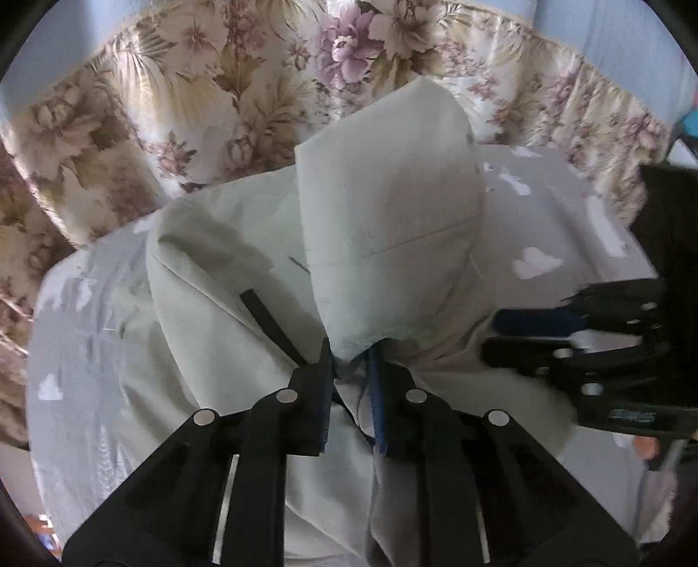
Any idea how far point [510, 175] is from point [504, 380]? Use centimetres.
From point [510, 175] to point [504, 380] it is 32.2 centimetres.
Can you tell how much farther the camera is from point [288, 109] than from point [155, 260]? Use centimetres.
Compared with point [155, 260], point [288, 109] is farther from the lens by 21.2 centimetres.
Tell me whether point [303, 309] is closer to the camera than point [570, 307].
Nope
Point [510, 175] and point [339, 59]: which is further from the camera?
Depth comparison of point [510, 175] and point [339, 59]: the farther is point [510, 175].
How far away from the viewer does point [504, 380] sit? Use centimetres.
Looking through the camera, point [504, 380] is about 14.3 centimetres away.
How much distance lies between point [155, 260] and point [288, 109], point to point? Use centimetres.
In the real scene, point [155, 260] and point [288, 109] are separated by 33.6 centimetres, point to point.
